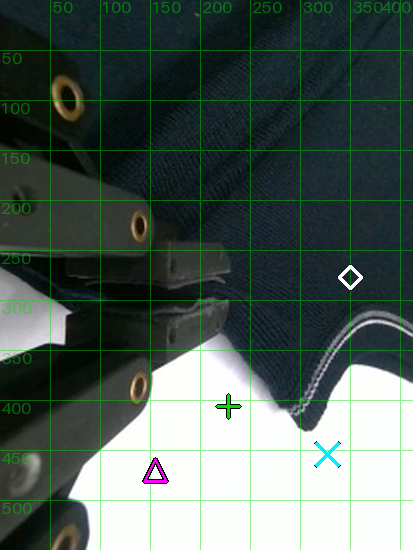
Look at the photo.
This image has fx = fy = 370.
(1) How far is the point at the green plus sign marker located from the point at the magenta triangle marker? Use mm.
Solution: 39 mm
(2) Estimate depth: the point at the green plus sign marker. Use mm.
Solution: 168 mm
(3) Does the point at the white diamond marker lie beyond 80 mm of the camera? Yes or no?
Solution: yes
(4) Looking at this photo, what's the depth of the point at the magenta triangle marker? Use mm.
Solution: 151 mm
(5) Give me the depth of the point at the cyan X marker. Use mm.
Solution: 208 mm
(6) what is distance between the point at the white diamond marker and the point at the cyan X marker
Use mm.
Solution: 99 mm
